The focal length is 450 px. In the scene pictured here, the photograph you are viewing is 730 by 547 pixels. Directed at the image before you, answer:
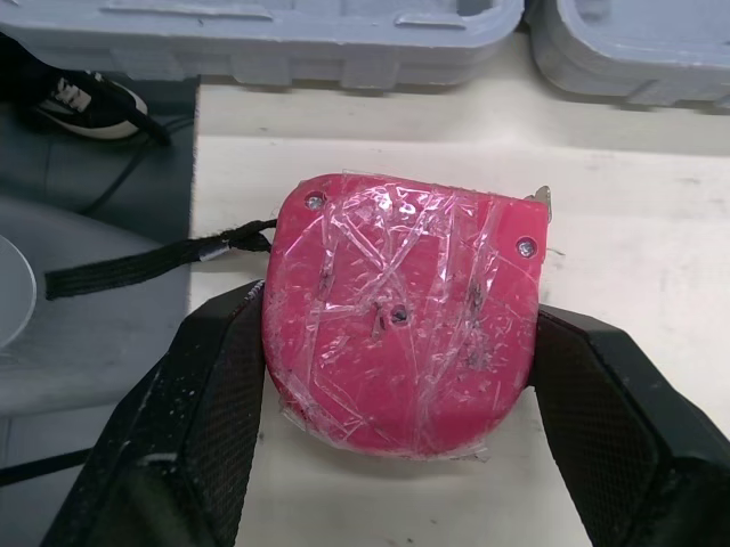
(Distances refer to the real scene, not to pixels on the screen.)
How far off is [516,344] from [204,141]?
0.09 m

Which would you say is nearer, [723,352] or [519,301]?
[519,301]

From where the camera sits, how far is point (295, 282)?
8.8 centimetres

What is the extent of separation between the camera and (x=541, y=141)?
124 mm

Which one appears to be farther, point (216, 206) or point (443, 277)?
point (216, 206)

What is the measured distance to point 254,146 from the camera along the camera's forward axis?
0.12 metres

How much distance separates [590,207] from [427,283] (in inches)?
2.49

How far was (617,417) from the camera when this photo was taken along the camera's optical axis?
65 millimetres

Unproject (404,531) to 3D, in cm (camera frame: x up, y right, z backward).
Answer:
(-5.8, 1.0, -10.0)

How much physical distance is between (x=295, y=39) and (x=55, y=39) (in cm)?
5.2

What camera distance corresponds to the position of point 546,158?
0.404 ft

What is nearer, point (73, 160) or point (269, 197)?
point (269, 197)

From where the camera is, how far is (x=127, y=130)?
3.039ft

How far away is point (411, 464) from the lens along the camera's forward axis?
0.332ft

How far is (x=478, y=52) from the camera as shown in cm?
10.0

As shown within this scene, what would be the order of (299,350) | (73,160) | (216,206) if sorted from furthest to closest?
(73,160)
(216,206)
(299,350)

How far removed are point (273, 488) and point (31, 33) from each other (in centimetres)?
11.1

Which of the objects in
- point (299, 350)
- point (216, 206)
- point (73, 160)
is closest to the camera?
point (299, 350)

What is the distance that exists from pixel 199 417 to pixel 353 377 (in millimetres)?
33

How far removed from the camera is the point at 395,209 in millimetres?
92

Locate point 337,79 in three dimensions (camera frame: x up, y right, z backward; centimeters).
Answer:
(4.9, -0.6, -11.0)

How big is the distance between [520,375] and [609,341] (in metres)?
0.02

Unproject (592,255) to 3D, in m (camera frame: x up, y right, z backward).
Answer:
(0.006, 0.062, -0.118)
